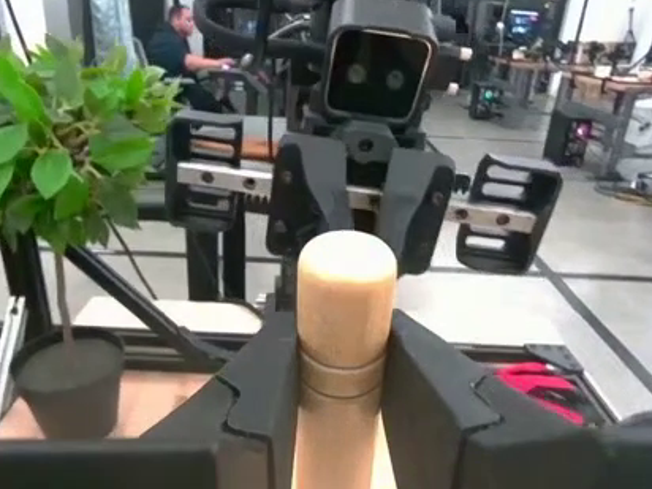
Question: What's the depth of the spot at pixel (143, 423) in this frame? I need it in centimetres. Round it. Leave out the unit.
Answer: 59

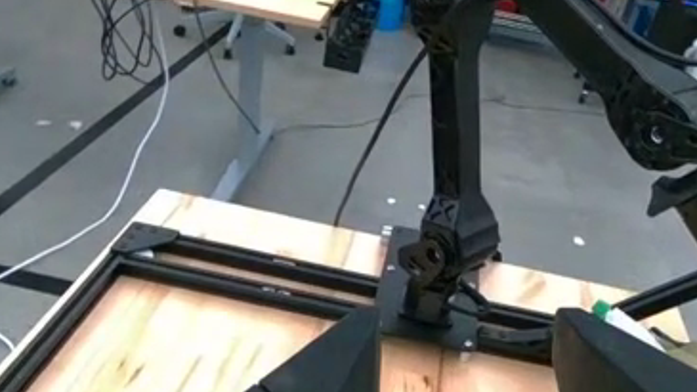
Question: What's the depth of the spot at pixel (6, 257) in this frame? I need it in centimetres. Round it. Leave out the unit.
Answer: 201

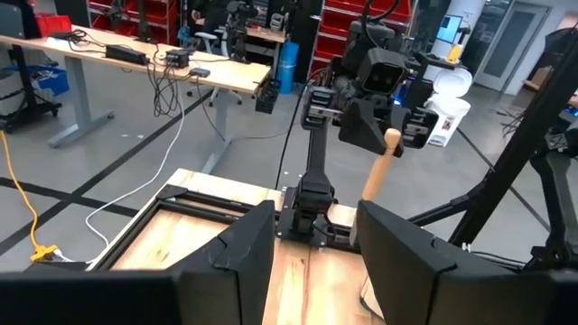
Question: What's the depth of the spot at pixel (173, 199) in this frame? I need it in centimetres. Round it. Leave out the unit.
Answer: 75

